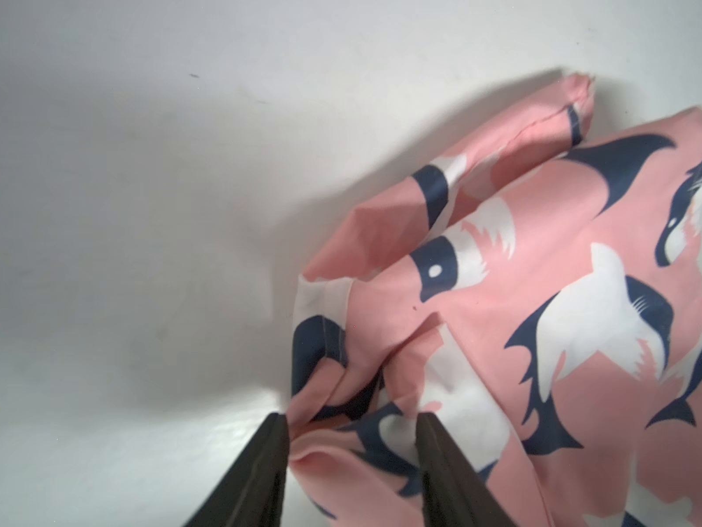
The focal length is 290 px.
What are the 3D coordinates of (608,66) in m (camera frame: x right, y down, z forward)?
(0.143, -0.102, 0.159)

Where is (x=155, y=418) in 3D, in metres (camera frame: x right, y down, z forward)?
(-0.069, 0.051, 0.107)

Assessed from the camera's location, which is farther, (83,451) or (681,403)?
(681,403)

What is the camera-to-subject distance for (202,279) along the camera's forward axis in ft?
0.351

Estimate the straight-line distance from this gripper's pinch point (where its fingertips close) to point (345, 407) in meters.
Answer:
0.012

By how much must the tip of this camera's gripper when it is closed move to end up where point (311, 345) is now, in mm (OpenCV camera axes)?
(-15, -22, 8)

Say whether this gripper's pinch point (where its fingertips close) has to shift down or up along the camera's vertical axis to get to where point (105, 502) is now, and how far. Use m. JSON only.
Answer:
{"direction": "down", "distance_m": 0.028}

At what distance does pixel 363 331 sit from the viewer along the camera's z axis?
102 mm

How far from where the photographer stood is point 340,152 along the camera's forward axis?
0.383 feet

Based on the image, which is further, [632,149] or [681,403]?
[681,403]

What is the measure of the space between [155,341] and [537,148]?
0.569ft

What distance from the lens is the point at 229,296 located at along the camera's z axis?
0.110 meters

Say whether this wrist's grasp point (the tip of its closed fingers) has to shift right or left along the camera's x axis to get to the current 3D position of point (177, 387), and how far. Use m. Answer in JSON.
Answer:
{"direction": "left", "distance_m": 0.064}

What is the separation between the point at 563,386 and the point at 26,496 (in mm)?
224

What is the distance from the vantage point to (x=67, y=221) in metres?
0.094

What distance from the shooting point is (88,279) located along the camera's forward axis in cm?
9.7

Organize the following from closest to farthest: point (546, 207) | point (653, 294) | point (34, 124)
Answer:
point (34, 124) < point (546, 207) < point (653, 294)

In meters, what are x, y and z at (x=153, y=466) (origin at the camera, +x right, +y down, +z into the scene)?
(-0.071, 0.068, 0.108)

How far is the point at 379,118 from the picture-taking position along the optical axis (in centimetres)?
12.0

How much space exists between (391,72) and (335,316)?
95mm

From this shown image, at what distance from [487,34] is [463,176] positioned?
2.60 inches

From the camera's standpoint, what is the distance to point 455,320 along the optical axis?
119 mm

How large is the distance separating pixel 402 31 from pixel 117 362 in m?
0.159

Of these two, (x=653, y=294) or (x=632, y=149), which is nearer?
(x=632, y=149)

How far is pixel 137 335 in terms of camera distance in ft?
0.337

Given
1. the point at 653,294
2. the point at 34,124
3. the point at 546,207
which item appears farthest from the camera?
the point at 653,294

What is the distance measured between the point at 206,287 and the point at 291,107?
70 millimetres
